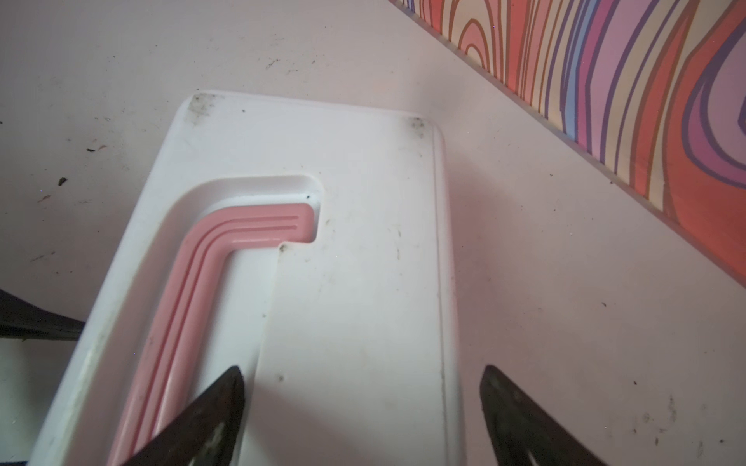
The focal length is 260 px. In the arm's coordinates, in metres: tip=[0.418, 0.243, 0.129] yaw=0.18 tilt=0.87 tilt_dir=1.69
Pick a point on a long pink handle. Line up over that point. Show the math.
Long pink handle: at (234, 228)
Spot straight below the gripper: (355, 381)
Gap right in the image: about -0.052 m
Gap up in the image: about 0.054 m
Image right, in the arm's axes = (cos(yaw), sin(yaw)) = (cos(0.18), sin(0.18)) = (0.984, 0.179)
Image up, in the arm's axes = (-sin(yaw), cos(yaw)) = (-0.179, 0.984)
Move = gap right * image right + gap up * image up = -0.052 * (0.984, 0.179) + 0.054 * (-0.179, 0.984) = (-0.061, 0.044) m
Target = tip + move = (0.418, 0.243) + (-0.061, 0.044) = (0.357, 0.287) m
Distance to move = sqrt((-0.061)^2 + 0.044^2) = 0.075 m
Lined up already (within 0.02 m)? 0.075 >= 0.02, so no
